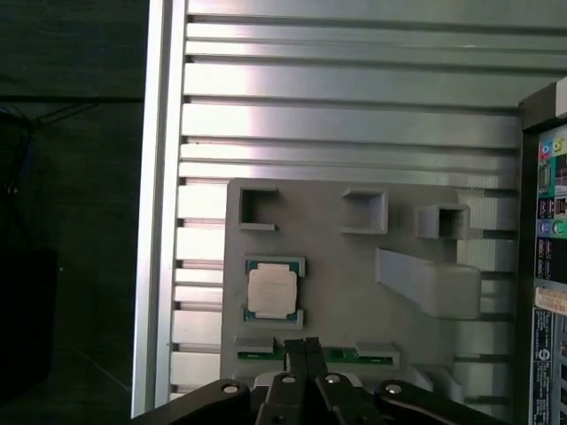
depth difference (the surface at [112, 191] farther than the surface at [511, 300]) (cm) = 85.3
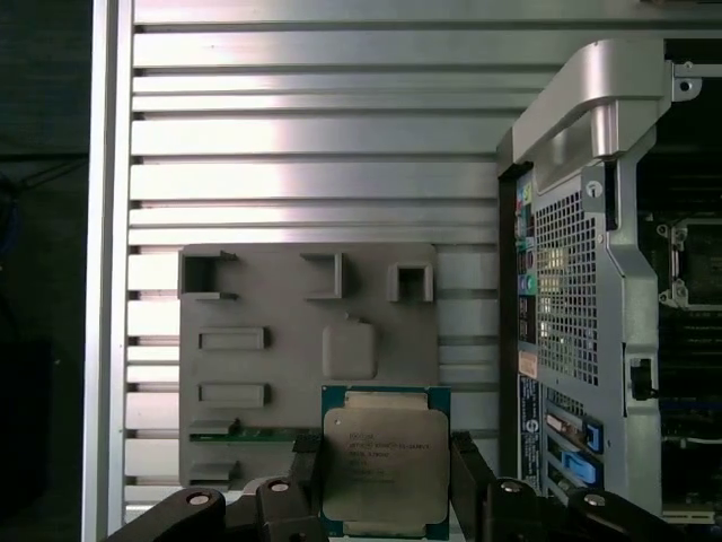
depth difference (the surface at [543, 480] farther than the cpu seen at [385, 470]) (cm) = 21.0
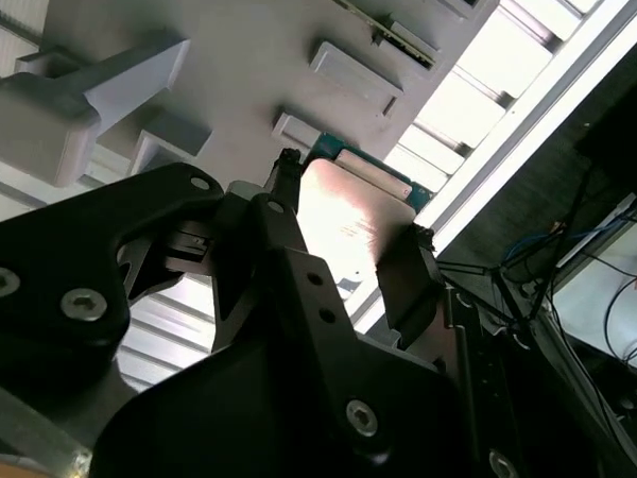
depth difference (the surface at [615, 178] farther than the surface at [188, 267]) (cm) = 90.7
